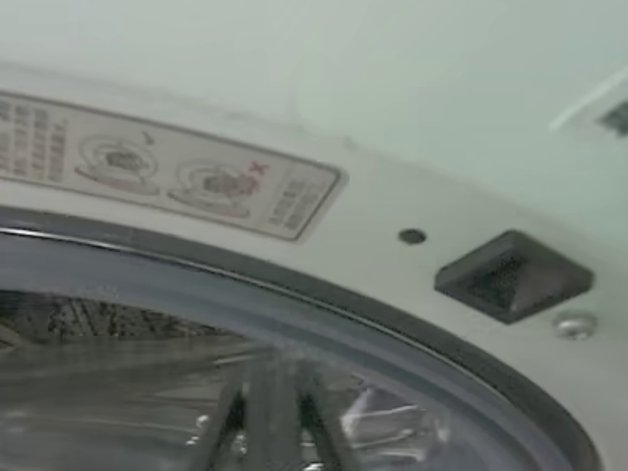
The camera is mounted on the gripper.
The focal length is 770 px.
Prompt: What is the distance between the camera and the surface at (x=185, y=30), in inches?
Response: That's 3.8 inches.

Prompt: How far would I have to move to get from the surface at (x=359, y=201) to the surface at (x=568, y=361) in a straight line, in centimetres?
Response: It comes to 7.6 centimetres.

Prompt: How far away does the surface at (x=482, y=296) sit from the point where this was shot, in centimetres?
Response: It's about 17.1 centimetres away.

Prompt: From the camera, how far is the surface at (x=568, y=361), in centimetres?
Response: I'd say 18.9 centimetres.

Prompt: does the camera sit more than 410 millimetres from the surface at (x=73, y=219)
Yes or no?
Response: No.

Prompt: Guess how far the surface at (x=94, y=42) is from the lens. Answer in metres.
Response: Roughly 0.100 metres.

